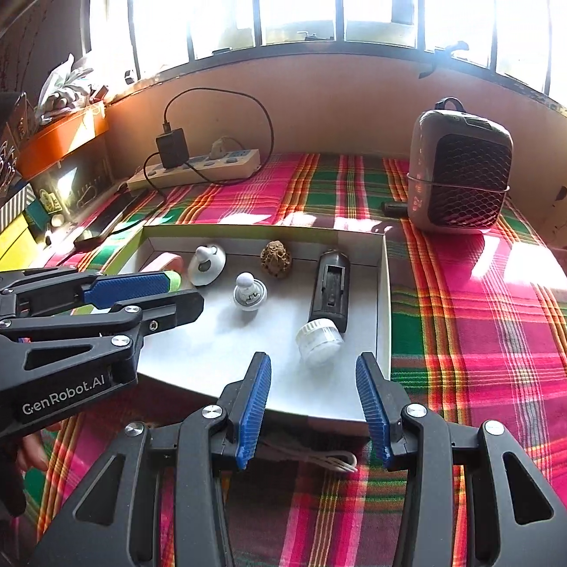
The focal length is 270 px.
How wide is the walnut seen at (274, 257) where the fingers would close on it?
Roughly 0.023 m
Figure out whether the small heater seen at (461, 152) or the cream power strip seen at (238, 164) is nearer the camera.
The small heater
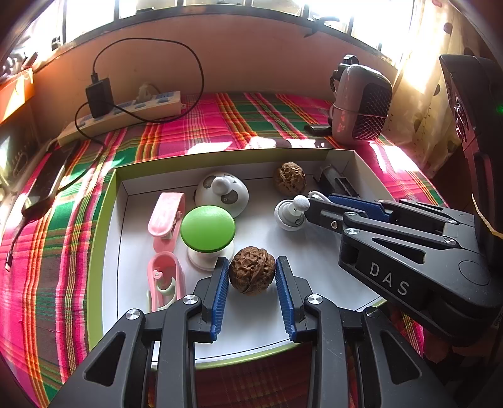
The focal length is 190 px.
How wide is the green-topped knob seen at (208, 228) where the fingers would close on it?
Roughly 0.033 m
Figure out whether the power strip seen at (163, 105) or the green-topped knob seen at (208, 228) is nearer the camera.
The green-topped knob
